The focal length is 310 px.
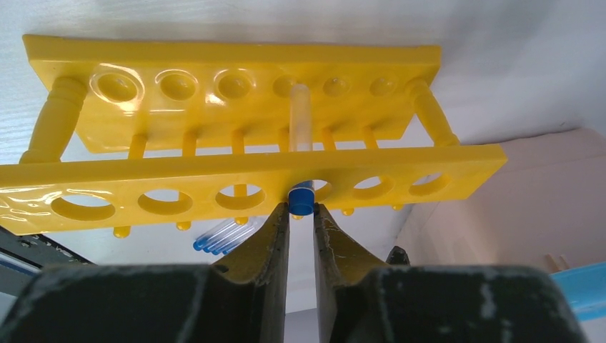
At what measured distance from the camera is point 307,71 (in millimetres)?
185

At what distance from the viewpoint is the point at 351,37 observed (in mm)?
187

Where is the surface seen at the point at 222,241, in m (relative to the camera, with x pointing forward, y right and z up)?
(0.383, -0.102, -0.086)

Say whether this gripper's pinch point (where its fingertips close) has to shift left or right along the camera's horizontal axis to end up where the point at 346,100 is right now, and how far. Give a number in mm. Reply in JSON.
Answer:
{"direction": "right", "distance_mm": 30}

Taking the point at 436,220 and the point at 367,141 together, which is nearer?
the point at 367,141

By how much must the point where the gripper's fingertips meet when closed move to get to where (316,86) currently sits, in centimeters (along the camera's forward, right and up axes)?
(4.6, 0.9, 7.2)

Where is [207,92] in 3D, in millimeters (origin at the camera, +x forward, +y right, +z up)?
(185, -59, 48)

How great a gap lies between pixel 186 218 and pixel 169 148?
0.291 feet

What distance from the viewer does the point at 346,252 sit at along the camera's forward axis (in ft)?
0.279

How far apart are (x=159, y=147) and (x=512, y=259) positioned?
0.875ft

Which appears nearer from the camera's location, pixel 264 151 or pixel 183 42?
pixel 183 42

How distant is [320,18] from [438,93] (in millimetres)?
118

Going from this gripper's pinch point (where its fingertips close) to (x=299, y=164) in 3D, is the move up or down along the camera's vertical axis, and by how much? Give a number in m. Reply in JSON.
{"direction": "up", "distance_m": 0.021}

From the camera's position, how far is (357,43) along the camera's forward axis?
0.625ft

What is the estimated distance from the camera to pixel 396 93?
209mm

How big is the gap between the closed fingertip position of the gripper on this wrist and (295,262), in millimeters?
374

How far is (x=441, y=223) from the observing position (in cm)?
30.4

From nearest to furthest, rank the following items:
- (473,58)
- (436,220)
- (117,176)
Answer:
(117,176)
(473,58)
(436,220)

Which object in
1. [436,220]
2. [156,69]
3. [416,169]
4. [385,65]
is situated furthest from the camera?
[436,220]

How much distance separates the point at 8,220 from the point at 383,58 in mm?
204

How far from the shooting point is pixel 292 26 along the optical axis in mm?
175

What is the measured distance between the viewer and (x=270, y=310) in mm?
61

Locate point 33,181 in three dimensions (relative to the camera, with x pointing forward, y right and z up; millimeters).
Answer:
(111, -99, -3)

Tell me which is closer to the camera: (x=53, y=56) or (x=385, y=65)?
(x=53, y=56)

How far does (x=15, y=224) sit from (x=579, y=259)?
33.5 cm

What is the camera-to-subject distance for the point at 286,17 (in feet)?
0.557

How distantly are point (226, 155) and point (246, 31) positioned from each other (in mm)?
84
